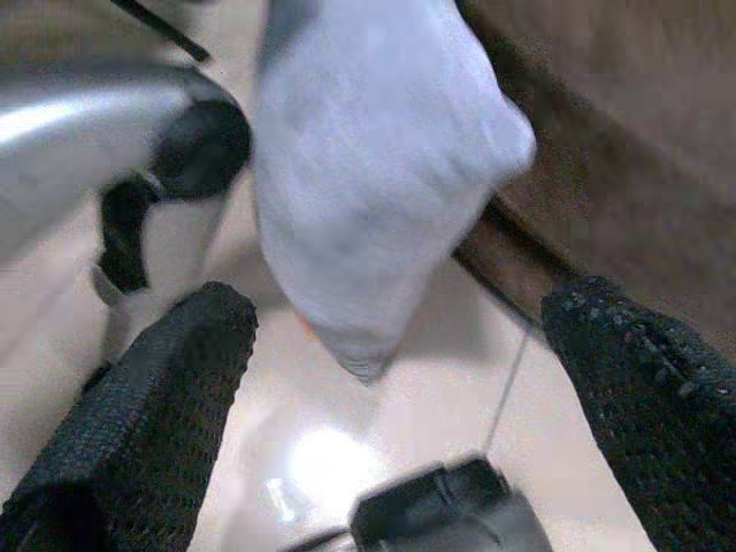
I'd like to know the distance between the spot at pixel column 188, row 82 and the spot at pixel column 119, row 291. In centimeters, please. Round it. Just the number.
24
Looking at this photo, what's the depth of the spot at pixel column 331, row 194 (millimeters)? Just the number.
283
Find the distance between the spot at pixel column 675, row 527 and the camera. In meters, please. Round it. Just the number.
0.07
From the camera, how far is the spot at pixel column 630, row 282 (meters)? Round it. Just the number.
0.31
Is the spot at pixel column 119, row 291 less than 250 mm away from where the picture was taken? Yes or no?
No.
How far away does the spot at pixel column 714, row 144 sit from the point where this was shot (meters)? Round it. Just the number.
0.22
